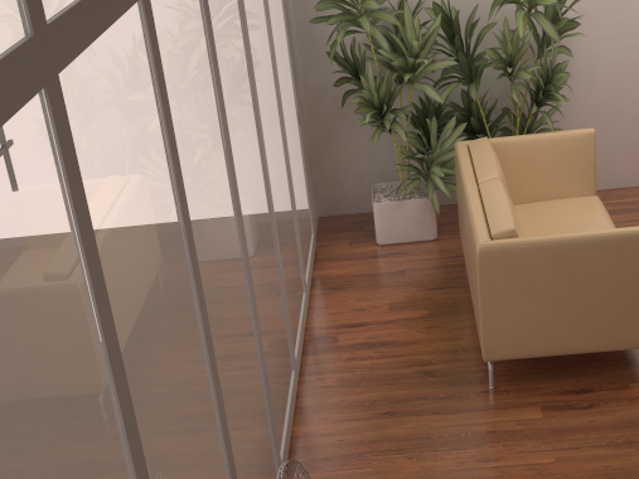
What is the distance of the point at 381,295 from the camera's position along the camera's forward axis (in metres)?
6.97

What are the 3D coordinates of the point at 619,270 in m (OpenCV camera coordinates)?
(1.46, 0.15, 5.43)

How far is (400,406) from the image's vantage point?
565cm

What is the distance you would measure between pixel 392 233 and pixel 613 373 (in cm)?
237

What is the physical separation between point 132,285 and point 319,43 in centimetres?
544

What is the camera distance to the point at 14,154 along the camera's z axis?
80.1 inches

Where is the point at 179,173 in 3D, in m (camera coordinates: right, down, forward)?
(-0.43, -0.20, 3.44)

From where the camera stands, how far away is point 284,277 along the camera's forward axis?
19.3 ft

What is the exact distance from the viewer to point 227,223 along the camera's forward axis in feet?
14.0

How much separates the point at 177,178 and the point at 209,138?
2.30 ft

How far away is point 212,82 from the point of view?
4.25 metres

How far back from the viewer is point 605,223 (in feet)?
21.3

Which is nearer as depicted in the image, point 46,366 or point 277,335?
point 46,366

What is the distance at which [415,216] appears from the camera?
767 centimetres

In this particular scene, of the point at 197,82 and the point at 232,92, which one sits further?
the point at 232,92

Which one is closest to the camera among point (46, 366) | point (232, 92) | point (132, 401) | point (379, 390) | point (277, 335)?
point (46, 366)

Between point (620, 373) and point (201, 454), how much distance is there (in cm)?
303

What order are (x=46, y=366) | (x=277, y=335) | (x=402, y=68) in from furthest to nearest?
(x=402, y=68)
(x=277, y=335)
(x=46, y=366)

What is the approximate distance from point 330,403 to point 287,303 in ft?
1.94

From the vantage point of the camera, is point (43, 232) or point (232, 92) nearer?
point (43, 232)

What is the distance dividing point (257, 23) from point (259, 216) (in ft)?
3.90

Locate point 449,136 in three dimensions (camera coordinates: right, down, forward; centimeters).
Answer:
(85, -67, 743)

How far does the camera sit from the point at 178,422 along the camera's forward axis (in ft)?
10.1
